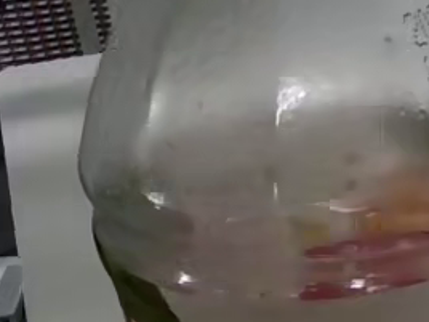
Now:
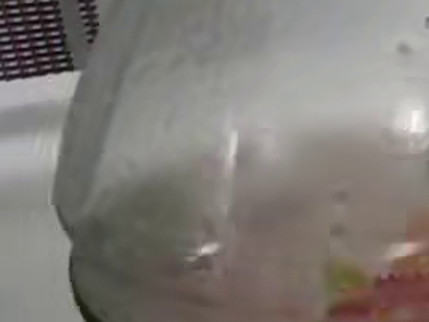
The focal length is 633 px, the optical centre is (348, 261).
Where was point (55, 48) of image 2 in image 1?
[63, 33]
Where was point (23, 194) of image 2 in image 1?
[42, 173]
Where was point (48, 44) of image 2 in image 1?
[57, 28]
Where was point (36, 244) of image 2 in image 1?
[56, 220]
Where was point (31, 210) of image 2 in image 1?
[50, 188]
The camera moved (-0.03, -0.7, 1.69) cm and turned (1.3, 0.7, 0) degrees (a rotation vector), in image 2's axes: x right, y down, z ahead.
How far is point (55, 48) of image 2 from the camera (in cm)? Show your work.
Match in image 1: (63, 33)
Lens distortion: too large to triangulate
Depth ≈ 315.2 cm
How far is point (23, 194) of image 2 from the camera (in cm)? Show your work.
Match in image 1: (42, 173)
Lens distortion: too large to triangulate
Depth ≈ 46.7 cm
